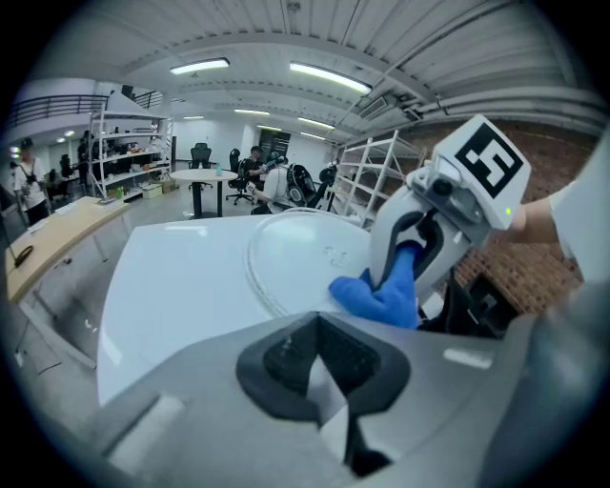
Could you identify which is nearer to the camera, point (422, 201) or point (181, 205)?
point (422, 201)

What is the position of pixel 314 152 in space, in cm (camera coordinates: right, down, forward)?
(10.9, -338.1, 488.6)

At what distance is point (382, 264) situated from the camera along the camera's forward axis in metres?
0.124

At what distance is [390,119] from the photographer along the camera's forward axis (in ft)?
6.897

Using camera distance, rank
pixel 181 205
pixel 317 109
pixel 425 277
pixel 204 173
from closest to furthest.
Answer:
pixel 425 277 < pixel 204 173 < pixel 181 205 < pixel 317 109

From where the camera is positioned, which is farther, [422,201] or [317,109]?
[317,109]

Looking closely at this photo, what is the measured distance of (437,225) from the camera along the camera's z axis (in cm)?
10.8

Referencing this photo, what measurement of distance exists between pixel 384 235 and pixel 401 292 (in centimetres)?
5.3

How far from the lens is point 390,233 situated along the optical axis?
0.123m

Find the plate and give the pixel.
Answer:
(296, 249)

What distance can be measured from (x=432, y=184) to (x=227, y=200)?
140.11 inches

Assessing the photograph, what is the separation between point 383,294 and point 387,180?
3171 mm

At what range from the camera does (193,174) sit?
1.490 meters

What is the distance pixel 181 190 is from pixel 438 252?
4.483m

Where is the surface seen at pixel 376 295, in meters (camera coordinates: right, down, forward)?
(0.051, 0.043, 0.103)

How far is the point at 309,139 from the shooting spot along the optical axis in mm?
4683

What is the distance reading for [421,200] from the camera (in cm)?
11.3

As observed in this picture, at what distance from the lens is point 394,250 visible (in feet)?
0.405
